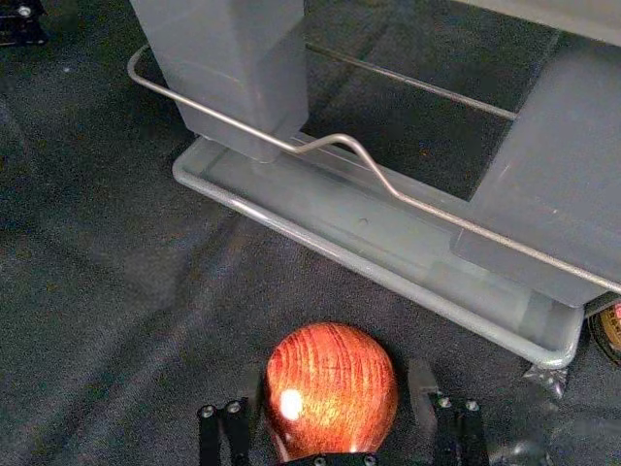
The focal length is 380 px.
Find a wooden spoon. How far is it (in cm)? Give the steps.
Location: (335, 389)
Opposite edges: (266, 394), (396, 382)
Size in the image = √((396 - 266)² + (394 - 382)²) = 131 px
Physical size ≈ 6.0 cm
Distance = focal length · physical size / size in the image = 380 · 6.0 / 131 = 17.4 cm
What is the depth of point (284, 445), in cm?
16.5
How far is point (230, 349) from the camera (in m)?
0.199
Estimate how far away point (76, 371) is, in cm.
19.4
